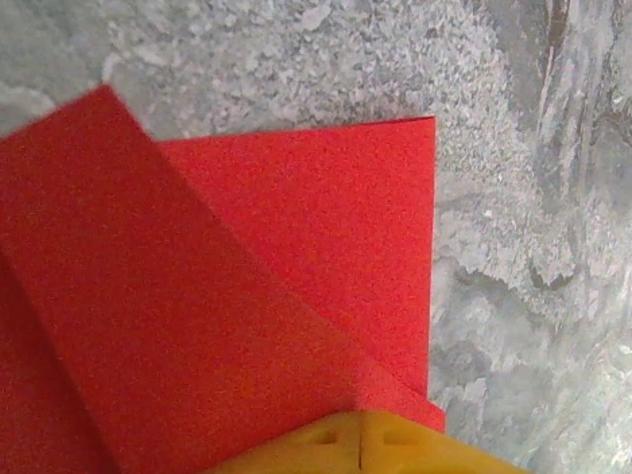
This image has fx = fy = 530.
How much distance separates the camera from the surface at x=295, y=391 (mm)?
79 mm
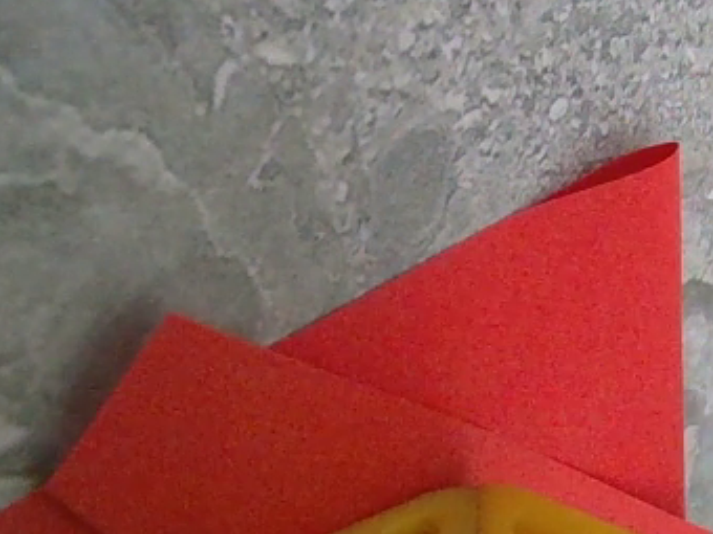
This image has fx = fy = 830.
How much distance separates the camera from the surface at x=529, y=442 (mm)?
93 mm
